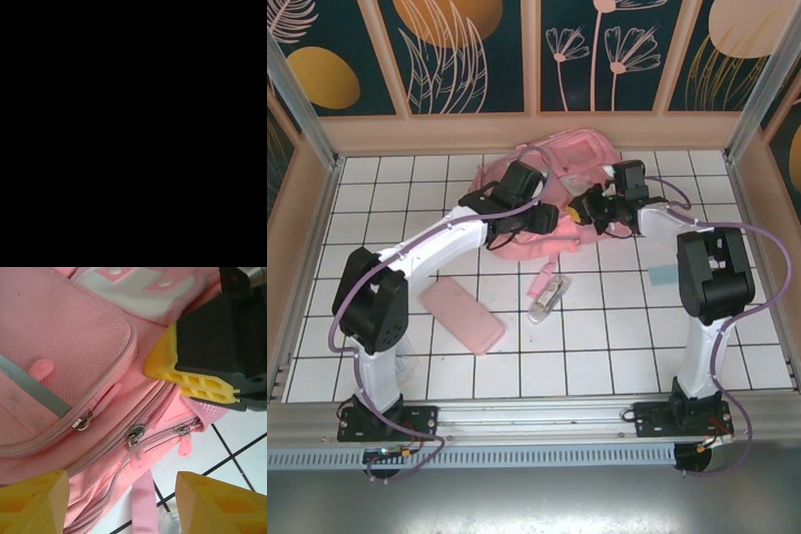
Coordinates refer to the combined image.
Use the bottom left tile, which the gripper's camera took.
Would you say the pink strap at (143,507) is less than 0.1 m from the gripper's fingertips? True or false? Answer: false
